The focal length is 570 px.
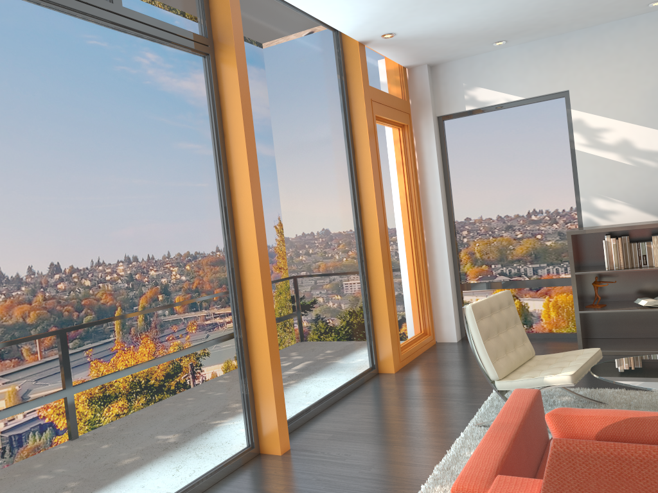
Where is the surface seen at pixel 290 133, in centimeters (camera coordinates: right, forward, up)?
(-31, 450, 85)

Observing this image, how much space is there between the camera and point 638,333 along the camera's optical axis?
18.2 feet

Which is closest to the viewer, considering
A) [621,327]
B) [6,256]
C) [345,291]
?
[6,256]

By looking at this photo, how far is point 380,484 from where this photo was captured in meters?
3.11

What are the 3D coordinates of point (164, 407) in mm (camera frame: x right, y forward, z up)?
(-896, 3108, -905)

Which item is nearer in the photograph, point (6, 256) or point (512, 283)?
point (6, 256)

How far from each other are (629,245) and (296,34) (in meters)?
3.49

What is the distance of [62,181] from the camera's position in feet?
8.79

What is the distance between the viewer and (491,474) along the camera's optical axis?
170cm

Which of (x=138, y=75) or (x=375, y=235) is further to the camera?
(x=375, y=235)

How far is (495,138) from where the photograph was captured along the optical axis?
628cm

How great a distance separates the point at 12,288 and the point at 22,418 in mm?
550

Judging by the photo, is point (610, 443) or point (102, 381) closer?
point (610, 443)

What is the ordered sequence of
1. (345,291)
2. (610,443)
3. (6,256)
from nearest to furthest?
1. (610,443)
2. (6,256)
3. (345,291)

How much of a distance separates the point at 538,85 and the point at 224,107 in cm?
373

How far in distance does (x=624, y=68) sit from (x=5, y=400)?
229 inches

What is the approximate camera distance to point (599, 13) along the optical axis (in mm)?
5300

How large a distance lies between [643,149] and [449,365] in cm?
283

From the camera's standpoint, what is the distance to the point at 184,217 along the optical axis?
337 cm

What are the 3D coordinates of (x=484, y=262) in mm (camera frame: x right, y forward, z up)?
(1752, 6433, -241)

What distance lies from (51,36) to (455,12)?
3.39 metres

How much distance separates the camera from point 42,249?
2.56m

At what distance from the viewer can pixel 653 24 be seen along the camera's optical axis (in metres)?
5.44
